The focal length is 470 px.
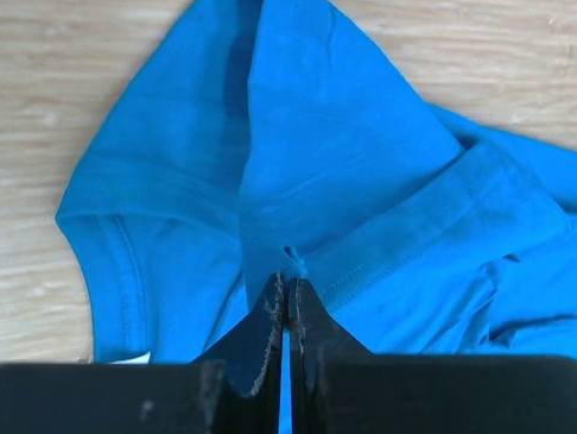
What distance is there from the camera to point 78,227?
0.198m

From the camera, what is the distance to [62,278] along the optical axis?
20.5 cm

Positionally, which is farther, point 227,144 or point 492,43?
point 492,43

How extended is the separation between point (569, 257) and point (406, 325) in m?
0.138

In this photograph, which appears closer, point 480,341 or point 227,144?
point 227,144

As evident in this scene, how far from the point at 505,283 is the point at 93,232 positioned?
25.1cm

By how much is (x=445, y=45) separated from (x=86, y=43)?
17.2 cm

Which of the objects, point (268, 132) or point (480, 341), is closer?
point (268, 132)

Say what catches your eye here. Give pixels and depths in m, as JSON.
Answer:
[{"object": "teal shirt", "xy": [277, 155], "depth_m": 0.220}]

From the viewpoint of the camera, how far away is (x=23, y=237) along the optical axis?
7.69 inches

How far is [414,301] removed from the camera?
275 millimetres

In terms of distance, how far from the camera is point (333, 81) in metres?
0.218

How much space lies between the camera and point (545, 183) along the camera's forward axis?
11.43 inches

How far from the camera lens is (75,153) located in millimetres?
194

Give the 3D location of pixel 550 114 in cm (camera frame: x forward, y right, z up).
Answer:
(27.9, 15.9, 6.2)

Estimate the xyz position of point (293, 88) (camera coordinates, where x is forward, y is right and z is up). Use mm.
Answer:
(213, 3, 58)

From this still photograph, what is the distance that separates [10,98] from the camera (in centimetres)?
18.1

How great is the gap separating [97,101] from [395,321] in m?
0.196
